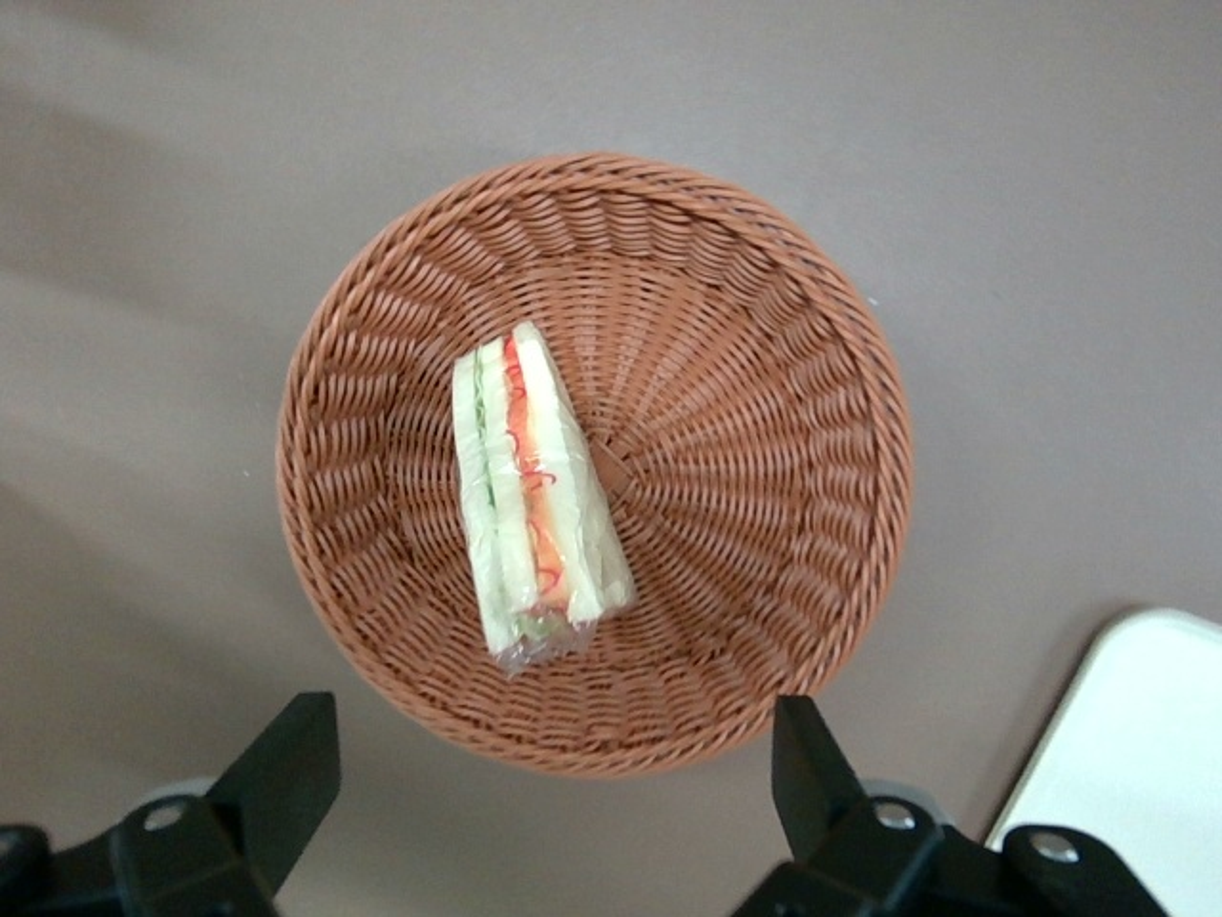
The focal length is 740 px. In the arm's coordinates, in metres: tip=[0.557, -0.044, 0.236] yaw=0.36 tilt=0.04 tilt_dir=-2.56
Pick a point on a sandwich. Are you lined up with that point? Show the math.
Sandwich: at (531, 493)
Where the gripper would land: (597, 537)
Offset right in the image ≈ -0.027 m
Offset up in the image ≈ 0.017 m
Image right, in the arm's axes = (cos(yaw), sin(yaw)) = (cos(0.36), sin(0.36)) = (0.936, 0.352)
Image up, in the arm's axes = (-sin(yaw), cos(yaw)) = (-0.352, 0.936)
Move = offset right · image right + offset up · image up = -0.027 · (0.936, 0.352) + 0.017 · (-0.352, 0.936) = (-0.031, 0.006) m
New position = tip + move = (0.557, -0.044) + (-0.031, 0.006) = (0.526, -0.038) m
Distance to move = √((-0.031)² + 0.006²) = 0.032 m
Lined up (within 0.02 m)? 0.032 ≥ 0.02, so no
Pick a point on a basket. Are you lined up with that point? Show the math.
Basket: at (764, 478)
Where the gripper would land: (597, 537)
Offset right in the image ≈ 0.080 m
Offset up in the image ≈ 0.008 m
Image right, in the arm's axes = (cos(yaw), sin(yaw)) = (cos(0.36), sin(0.36)) = (0.936, 0.352)
Image up, in the arm's axes = (-sin(yaw), cos(yaw)) = (-0.352, 0.936)
Move = offset right · image right + offset up · image up = 0.080 · (0.936, 0.352) + 0.008 · (-0.352, 0.936) = (0.072, 0.036) m
New position = tip + move = (0.557, -0.044) + (0.072, 0.036) = (0.629, -0.008) m
Distance to move = √(0.072² + 0.036²) = 0.080 m
Lined up (within 0.02 m)? 0.080 ≥ 0.02, so no
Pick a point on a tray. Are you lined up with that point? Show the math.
Tray: at (1148, 765)
Where the gripper would land: (597, 537)
Offset right in the image ≈ 0.304 m
Offset up in the image ≈ -0.164 m
Image right, in the arm's axes = (cos(yaw), sin(yaw)) = (cos(0.36), sin(0.36)) = (0.936, 0.352)
Image up, in the arm's axes = (-sin(yaw), cos(yaw)) = (-0.352, 0.936)
Move = offset right · image right + offset up · image up = 0.304 · (0.936, 0.352) + (-0.164) · (-0.352, 0.936) = (0.342, -0.046) m
New position = tip + move = (0.557, -0.044) + (0.342, -0.046) = (0.899, -0.090) m
Distance to move = √(0.342² + (-0.046)²) = 0.345 m
Lined up (within 0.02 m)? 0.345 ≥ 0.02, so no
